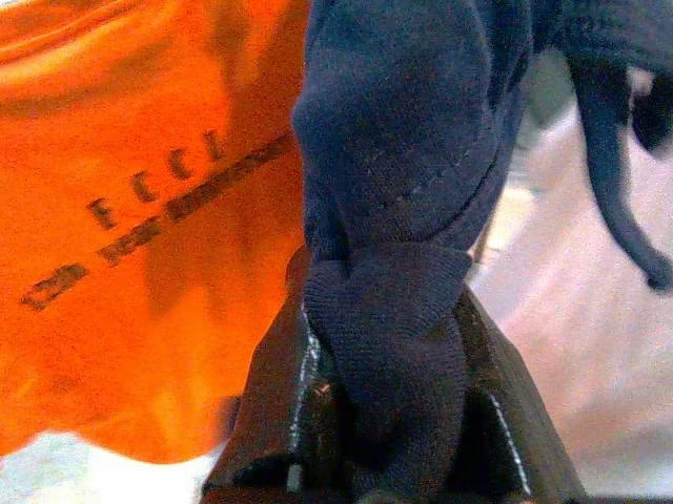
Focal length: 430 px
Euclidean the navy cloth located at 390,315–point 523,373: 2.3 centimetres
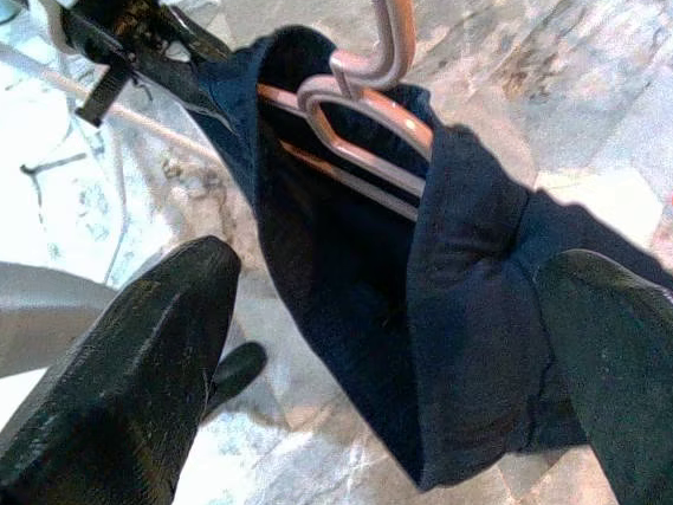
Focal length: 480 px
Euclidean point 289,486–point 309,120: 70.6 centimetres
